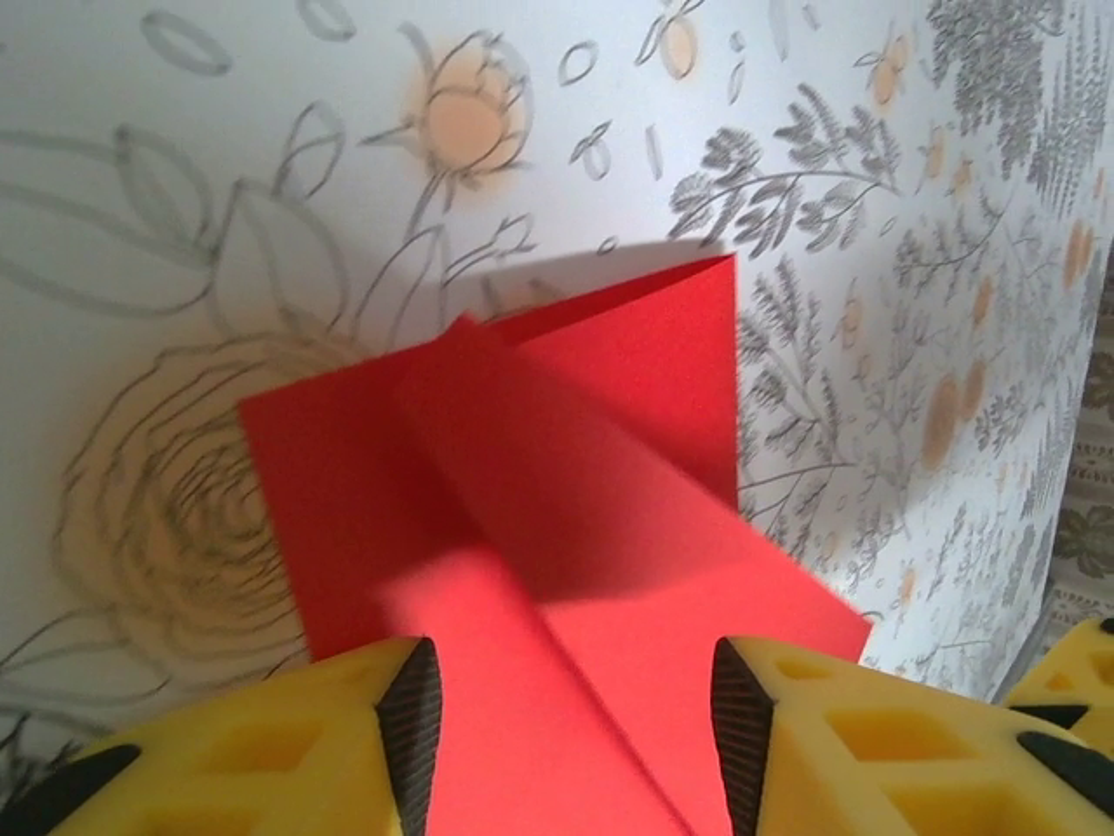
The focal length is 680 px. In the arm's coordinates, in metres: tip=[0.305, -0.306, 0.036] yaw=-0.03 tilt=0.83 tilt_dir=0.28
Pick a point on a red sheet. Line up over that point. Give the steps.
Red sheet: pixel (557, 472)
Where the gripper would land: (499, 626)
Offset right in the picture ≈ 0.008 m
Offset up in the picture ≈ 0.024 m
Picture right, in the arm's axes = (cos(yaw), sin(yaw)) = (cos(-0.03), sin(-0.03)) = (1.000, -0.030)
Picture up, in the arm's axes = (-sin(yaw), cos(yaw)) = (0.030, 1.000)
Move = offset right × picture right + offset up × picture up = 0.008 × (1.000, -0.030) + 0.024 × (0.030, 1.000) = (0.009, 0.024) m
New position = tip + move = (0.305, -0.306) + (0.009, 0.024) = (0.314, -0.282) m
Length of the move = √(0.009² + 0.024²) = 0.026 m
Already lined up (within 0.02 m)? 0.026 ≥ 0.02, so no
